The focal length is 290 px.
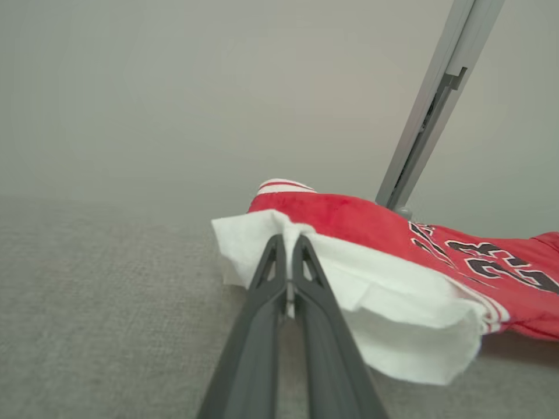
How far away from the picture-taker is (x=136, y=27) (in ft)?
1.49

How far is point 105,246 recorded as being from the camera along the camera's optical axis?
0.20 m

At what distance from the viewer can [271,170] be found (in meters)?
0.57

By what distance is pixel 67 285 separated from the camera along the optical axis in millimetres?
167

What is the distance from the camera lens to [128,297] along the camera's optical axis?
0.543ft

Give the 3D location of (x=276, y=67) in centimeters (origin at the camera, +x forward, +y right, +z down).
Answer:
(47.4, -0.3, -23.2)

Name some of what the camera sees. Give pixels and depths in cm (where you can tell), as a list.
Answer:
- tilted metal post [435, 105]
- pale wall [156, 87]: 50.2 cm

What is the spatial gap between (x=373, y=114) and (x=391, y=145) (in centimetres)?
7.2

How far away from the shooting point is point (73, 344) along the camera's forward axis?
5.40 inches

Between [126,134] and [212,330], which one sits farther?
[126,134]

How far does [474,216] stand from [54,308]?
719 millimetres

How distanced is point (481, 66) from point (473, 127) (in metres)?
0.10

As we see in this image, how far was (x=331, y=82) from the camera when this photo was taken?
482 millimetres

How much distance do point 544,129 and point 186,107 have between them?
0.66 metres

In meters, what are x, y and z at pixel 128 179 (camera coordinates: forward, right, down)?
(0.601, -0.306, -0.061)

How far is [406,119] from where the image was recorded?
507 mm

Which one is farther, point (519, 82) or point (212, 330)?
point (519, 82)

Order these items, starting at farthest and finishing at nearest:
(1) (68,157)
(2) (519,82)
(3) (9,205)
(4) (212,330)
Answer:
(1) (68,157), (2) (519,82), (3) (9,205), (4) (212,330)
